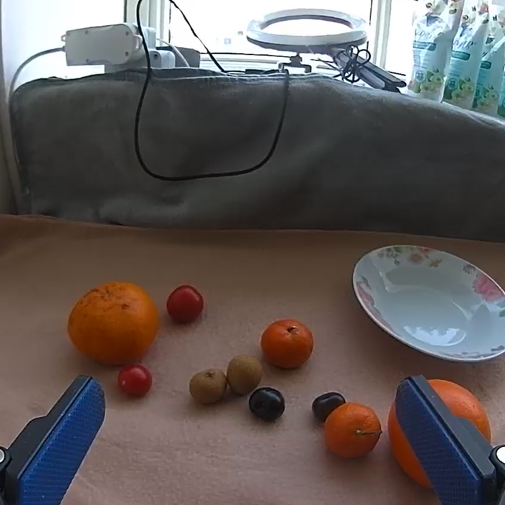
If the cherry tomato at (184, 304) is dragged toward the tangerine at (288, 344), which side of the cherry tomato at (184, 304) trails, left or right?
left
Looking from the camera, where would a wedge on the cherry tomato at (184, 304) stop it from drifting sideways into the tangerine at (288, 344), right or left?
right
